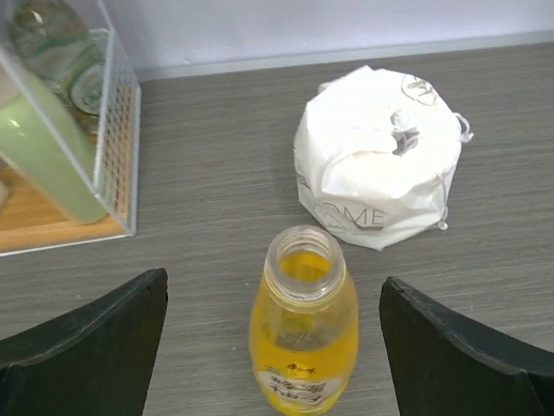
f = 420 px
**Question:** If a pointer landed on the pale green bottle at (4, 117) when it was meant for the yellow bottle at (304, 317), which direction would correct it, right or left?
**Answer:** right

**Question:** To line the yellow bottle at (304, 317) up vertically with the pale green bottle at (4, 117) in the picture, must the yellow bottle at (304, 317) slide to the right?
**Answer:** no

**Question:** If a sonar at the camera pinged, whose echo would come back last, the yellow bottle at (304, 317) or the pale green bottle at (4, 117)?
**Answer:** the pale green bottle

